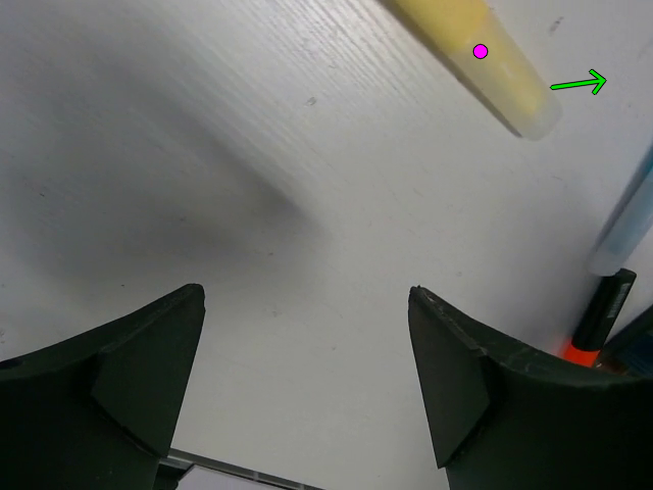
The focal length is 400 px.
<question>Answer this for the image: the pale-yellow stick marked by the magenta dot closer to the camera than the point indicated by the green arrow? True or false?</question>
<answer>True.</answer>
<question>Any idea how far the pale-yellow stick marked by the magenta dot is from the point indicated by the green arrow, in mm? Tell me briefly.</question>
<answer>Roughly 94 mm in a straight line.</answer>
